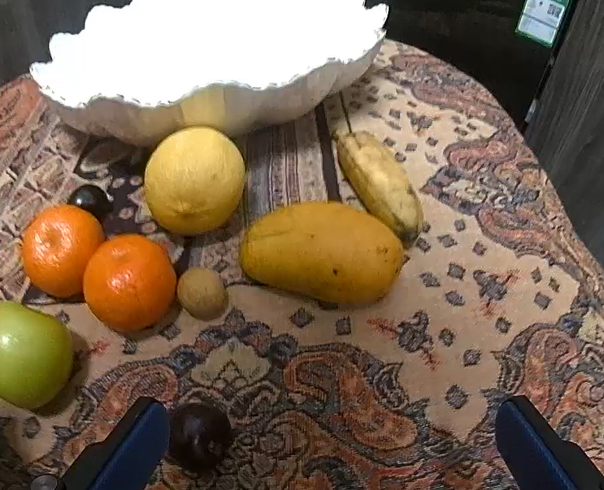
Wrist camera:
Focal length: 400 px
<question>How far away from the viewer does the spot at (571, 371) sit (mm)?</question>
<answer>163mm</answer>
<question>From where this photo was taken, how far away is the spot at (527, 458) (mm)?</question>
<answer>78mm</answer>
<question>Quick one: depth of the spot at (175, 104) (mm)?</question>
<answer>199mm</answer>
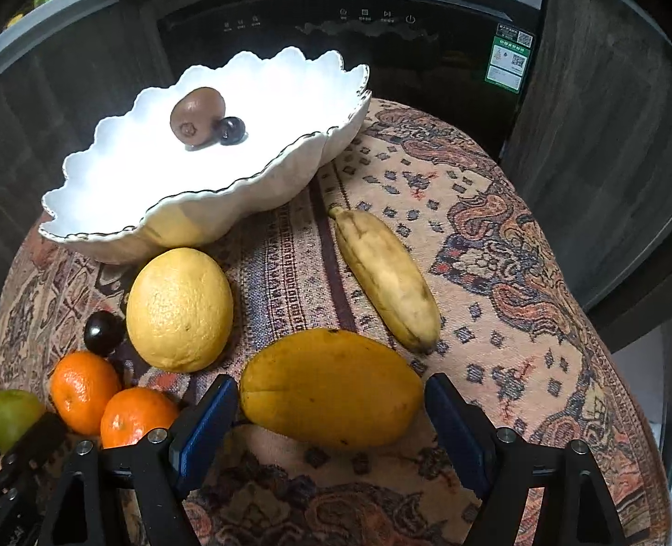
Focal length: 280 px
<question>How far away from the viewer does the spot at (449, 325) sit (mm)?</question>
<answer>139mm</answer>
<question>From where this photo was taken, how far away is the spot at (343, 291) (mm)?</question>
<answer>154mm</answer>
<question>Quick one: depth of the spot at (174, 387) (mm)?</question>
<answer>126mm</answer>
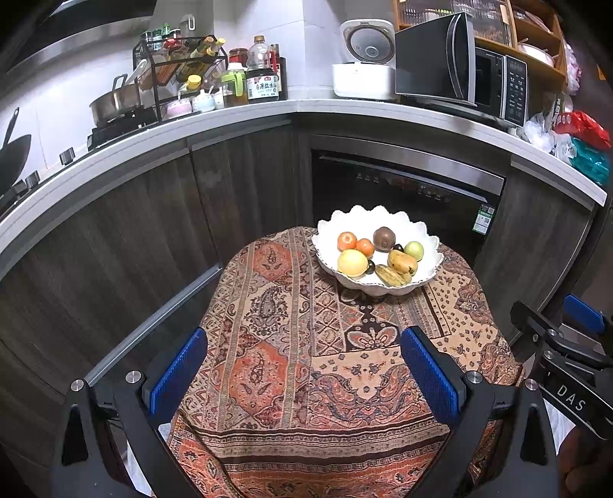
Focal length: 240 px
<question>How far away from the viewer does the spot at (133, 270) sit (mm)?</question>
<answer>408mm</answer>
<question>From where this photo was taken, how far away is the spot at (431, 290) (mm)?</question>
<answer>447mm</answer>
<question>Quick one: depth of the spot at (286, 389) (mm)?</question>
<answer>312mm</answer>
